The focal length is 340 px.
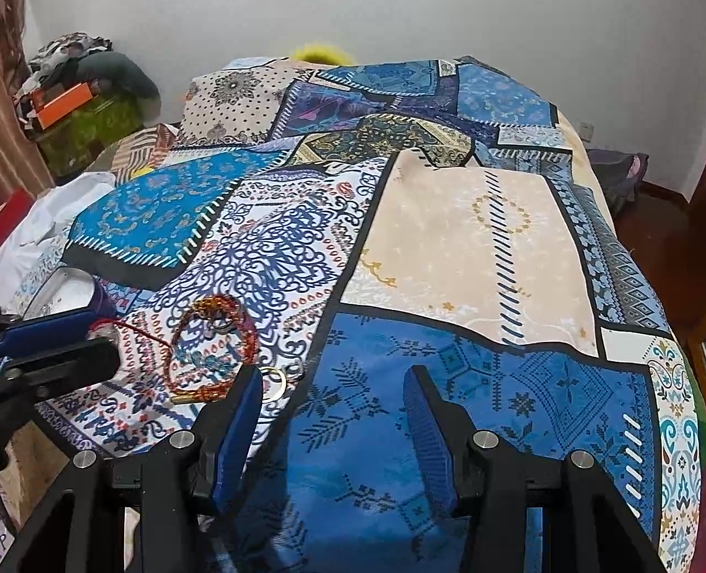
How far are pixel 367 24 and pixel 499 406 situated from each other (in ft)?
4.705

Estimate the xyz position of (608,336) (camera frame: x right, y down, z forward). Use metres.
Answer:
(0.164, 0.031, 0.171)

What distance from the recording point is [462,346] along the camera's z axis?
16.4 cm

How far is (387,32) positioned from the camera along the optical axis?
3.554 feet

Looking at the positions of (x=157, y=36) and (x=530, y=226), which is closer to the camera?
(x=530, y=226)

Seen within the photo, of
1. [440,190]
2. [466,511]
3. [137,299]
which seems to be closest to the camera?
[466,511]

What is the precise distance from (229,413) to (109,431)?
10.1 centimetres

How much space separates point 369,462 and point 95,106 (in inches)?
69.54

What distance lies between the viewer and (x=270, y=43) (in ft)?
3.800

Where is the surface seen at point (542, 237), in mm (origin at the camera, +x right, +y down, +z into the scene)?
(153, -39, 242)

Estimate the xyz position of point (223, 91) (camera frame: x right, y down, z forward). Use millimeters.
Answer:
(-247, -385, 555)

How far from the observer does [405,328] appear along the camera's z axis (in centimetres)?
17.0

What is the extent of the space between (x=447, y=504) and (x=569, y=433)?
10.8 centimetres

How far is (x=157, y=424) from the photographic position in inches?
5.22

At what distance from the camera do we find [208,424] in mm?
81

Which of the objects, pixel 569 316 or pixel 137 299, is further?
pixel 137 299

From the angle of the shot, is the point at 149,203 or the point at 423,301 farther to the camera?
the point at 149,203

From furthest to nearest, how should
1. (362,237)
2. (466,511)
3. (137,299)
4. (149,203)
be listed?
(149,203) → (137,299) → (362,237) → (466,511)

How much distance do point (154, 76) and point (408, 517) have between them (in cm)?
190.9

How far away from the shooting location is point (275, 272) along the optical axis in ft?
0.662

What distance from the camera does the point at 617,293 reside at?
0.197 meters

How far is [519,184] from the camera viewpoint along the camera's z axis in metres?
0.303

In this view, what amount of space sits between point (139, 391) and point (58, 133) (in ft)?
5.587
